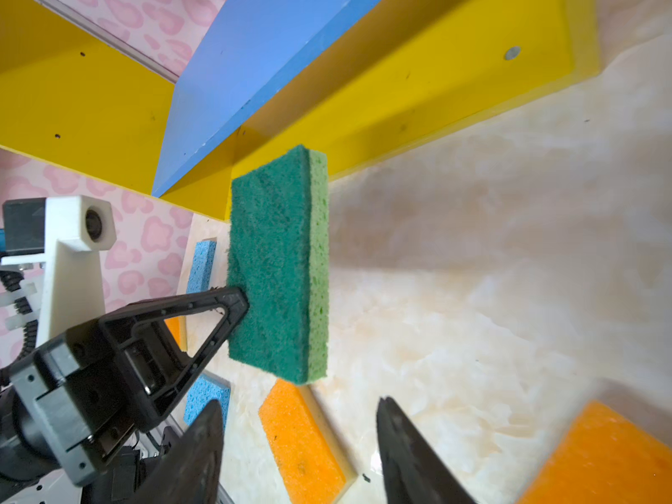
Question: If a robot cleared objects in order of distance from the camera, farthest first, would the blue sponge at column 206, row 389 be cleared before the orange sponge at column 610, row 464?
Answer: Yes.

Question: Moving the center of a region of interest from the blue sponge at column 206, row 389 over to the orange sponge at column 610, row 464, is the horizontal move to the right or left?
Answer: Right.

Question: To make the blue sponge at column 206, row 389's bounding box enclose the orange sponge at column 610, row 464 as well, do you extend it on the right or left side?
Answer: Right.

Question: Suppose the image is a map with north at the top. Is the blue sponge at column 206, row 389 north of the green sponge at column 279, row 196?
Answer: No.

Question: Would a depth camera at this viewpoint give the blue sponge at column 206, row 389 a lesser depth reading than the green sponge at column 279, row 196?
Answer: No.

